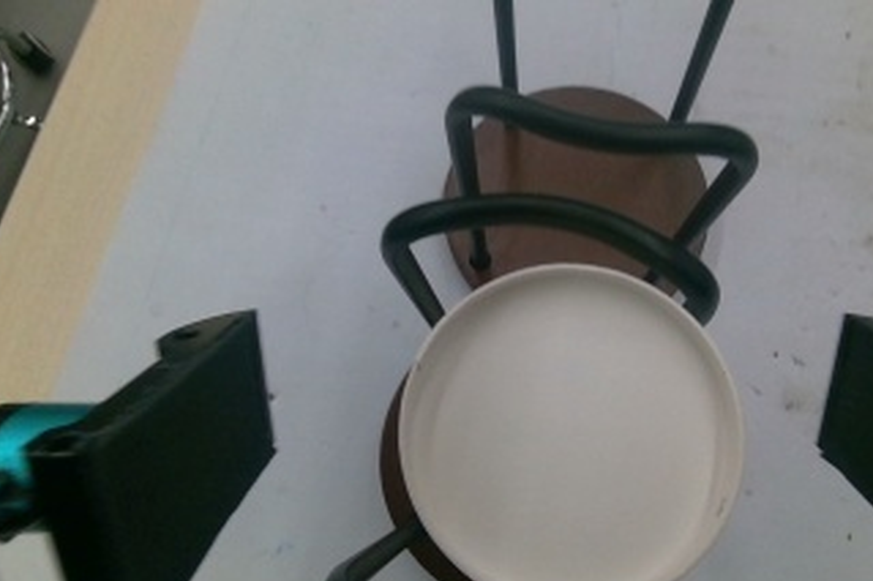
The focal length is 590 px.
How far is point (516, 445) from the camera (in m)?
0.098
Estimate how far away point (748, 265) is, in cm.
24.1
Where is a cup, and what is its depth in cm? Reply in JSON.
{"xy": [568, 435], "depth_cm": 9.8}
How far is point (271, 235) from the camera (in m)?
0.254
